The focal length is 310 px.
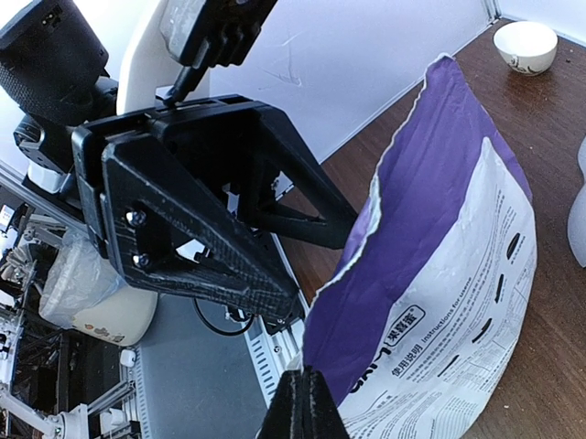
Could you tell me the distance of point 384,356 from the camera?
5.02 inches

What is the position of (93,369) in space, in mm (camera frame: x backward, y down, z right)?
(-2449, 1557, -2089)

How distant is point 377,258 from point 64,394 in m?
3.787

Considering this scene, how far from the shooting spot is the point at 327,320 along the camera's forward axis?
0.337ft

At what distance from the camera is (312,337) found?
0.325 feet

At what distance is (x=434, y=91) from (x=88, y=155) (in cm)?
13.8

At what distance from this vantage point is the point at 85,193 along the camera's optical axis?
4.18 inches

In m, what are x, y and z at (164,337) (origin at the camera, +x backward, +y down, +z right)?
(-0.620, 0.271, -0.299)

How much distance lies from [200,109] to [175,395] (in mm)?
592

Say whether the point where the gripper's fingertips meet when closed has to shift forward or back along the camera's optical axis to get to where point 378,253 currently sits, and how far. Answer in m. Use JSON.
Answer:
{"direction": "forward", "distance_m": 0.019}

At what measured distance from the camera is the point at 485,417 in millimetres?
246

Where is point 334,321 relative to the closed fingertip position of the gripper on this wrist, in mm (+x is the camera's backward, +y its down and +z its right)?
(-13, -18, 11)

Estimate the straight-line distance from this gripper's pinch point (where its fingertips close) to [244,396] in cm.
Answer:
42.1

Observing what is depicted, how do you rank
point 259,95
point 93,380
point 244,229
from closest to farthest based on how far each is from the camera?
point 244,229 → point 259,95 → point 93,380

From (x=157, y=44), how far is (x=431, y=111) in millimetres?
115

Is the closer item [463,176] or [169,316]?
[463,176]

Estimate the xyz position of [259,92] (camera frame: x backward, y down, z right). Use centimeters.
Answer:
(-53.8, -22.9, -7.0)

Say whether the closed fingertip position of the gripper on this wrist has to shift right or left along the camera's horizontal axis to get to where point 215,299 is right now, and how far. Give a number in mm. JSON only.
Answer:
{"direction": "left", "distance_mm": 32}

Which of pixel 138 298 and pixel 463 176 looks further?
pixel 138 298

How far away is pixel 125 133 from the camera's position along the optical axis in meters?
0.109

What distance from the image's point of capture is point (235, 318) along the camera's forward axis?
0.521 meters

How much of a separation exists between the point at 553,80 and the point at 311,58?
1.453 ft

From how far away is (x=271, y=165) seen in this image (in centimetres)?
14.7

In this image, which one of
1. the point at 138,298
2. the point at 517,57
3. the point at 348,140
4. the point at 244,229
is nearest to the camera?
the point at 244,229

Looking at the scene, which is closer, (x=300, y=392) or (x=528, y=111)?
(x=300, y=392)

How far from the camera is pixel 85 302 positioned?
0.531 meters

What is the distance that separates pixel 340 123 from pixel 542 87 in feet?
1.345
